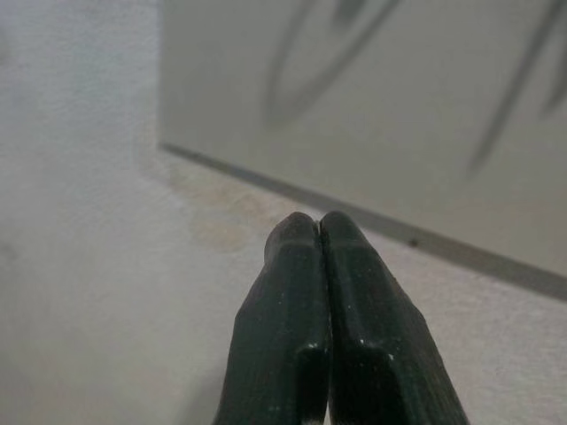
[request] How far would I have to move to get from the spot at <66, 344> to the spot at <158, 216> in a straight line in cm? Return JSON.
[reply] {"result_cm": 23.1}
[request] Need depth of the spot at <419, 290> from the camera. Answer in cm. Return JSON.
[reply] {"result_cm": 15.3}
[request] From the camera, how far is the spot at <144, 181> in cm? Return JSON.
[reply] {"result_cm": 21.3}
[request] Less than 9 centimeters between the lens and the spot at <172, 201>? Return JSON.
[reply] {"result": false}
